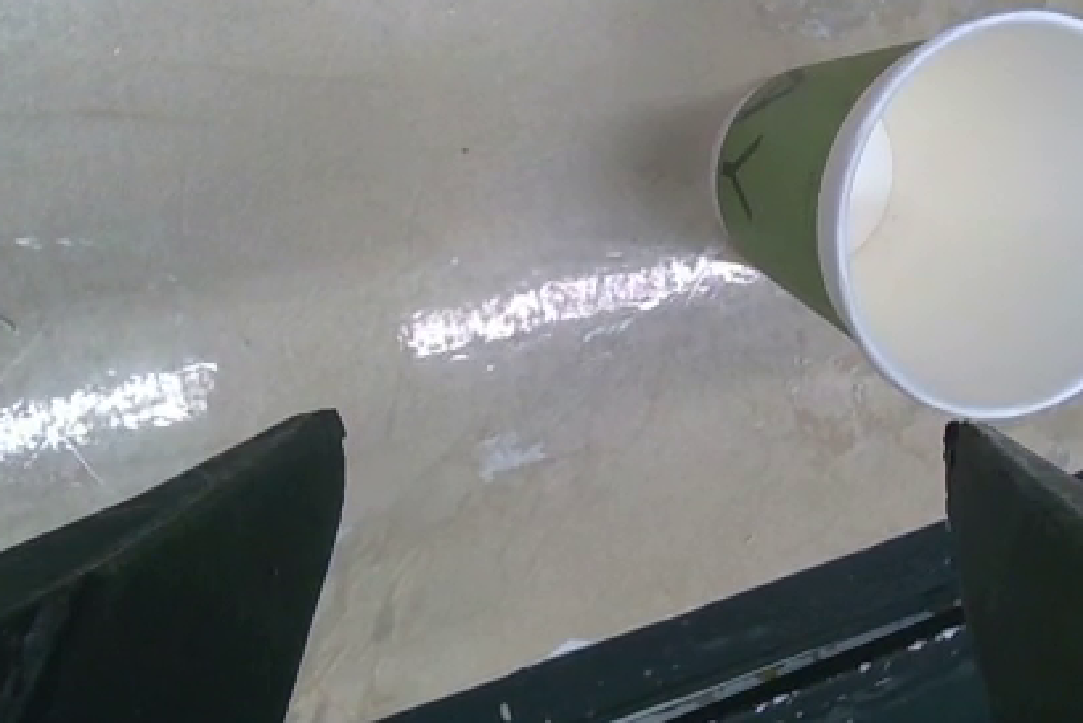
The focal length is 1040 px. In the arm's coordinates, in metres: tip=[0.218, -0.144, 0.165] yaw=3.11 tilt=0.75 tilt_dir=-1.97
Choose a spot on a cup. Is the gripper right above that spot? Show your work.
Cup: pixel (965, 197)
Where the gripper would land: (487, 272)
Offset right in the picture ≈ 0.128 m
Offset up in the picture ≈ 0.022 m
Picture right, in the arm's axes = (cos(yaw), sin(yaw)) = (cos(3.11), sin(3.11)) = (-1.000, 0.032)
Picture up, in the arm's axes = (-sin(yaw), cos(yaw)) = (-0.032, -1.000)
Move = offset right × picture right + offset up × picture up = 0.128 × (-1.000, 0.032) + 0.022 × (-0.032, -1.000) = (-0.129, -0.018) m
New position = tip + move = (0.218, -0.144) + (-0.129, -0.018) = (0.089, -0.162) m
Length of the move = √((-0.129)² + (-0.018)²) = 0.130 m
Lined up (within 0.02 m)? 0.130 ≥ 0.02, so no
